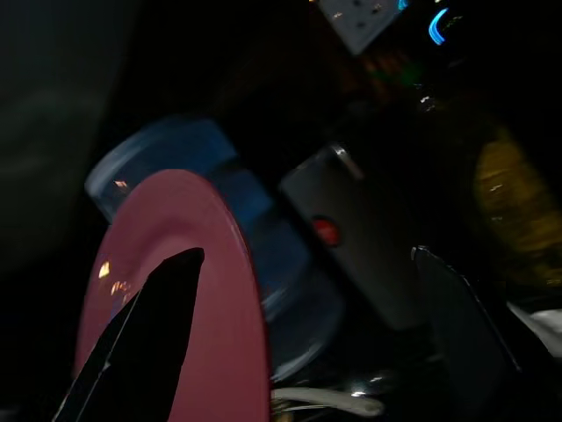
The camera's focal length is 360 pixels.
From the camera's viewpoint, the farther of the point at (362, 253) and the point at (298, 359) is the point at (298, 359).
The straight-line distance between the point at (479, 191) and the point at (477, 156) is 4.1 centimetres.
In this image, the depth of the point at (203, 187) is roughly 19.0 centimetres.
